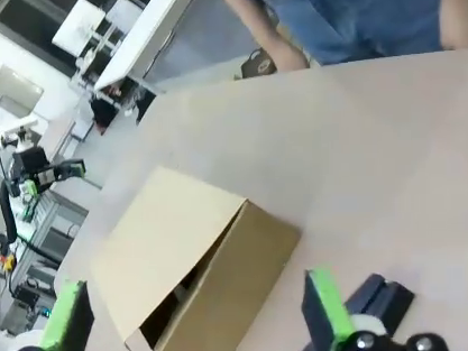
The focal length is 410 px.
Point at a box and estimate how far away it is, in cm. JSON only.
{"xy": [189, 267], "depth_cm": 40.1}
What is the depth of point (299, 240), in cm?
41.9
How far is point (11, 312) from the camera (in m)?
2.157
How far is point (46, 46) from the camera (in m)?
5.756
